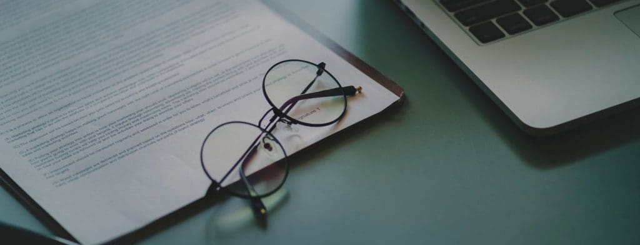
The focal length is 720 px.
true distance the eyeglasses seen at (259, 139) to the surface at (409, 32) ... 163 millimeters.
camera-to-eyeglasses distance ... 461 millimeters.
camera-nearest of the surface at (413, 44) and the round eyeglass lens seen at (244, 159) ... The round eyeglass lens seen at (244, 159).
